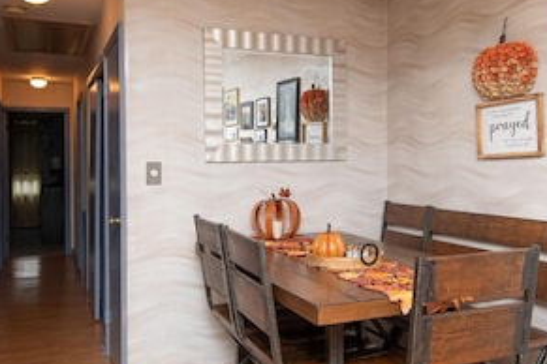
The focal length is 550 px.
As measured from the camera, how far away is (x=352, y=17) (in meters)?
3.29

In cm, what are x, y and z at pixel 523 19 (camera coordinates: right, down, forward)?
(112, -73, 238)

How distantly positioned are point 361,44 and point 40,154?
605 centimetres

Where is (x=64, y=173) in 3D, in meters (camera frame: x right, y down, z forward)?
(-2.80, -0.12, 7.56)

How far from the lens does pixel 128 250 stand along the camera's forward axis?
285 centimetres

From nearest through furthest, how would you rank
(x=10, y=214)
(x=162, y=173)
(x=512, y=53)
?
(x=512, y=53) < (x=162, y=173) < (x=10, y=214)

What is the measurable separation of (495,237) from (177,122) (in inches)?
65.6

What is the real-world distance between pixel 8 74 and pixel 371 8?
493 cm

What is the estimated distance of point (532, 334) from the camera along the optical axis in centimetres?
212

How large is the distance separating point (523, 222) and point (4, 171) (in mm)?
6020

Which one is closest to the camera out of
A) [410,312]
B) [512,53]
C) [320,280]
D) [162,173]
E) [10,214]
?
[410,312]

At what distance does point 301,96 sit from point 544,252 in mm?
1565

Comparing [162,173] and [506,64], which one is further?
[162,173]

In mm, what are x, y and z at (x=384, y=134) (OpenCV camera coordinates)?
(692, -299, 3364)

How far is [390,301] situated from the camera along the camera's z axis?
1.72 meters

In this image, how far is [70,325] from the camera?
4.22m

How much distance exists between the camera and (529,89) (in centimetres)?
236

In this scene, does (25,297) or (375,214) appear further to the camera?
(25,297)

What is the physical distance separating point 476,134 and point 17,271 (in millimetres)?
5377

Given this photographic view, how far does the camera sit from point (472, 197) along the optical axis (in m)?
2.68

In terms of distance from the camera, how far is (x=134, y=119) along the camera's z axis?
2827mm

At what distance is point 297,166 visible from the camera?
3187 mm

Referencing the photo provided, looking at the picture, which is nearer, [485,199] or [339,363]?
[339,363]
